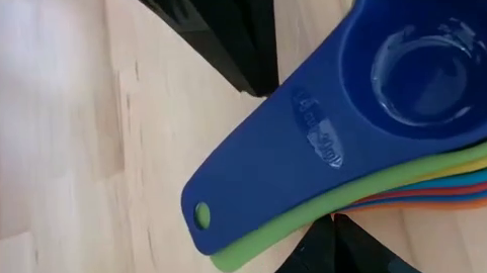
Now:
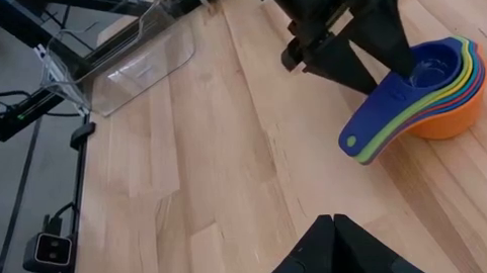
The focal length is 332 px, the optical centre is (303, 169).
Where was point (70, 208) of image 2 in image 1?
out of view
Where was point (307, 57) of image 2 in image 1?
out of view
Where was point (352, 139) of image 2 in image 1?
[205, 211]
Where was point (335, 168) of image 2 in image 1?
hidden
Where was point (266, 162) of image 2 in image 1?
[111, 140]
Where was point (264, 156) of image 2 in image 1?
[109, 126]
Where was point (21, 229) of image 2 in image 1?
out of view
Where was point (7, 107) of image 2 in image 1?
out of view
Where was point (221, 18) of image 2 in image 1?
out of view
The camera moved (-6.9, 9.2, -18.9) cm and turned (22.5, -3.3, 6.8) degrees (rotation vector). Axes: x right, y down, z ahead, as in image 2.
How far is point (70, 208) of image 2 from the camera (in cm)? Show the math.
Match in image 1: out of view, so can't triangulate
Depth ≈ 53.2 cm
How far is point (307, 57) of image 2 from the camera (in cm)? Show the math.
Match in image 1: out of view, so can't triangulate
Depth ≈ 32.1 cm
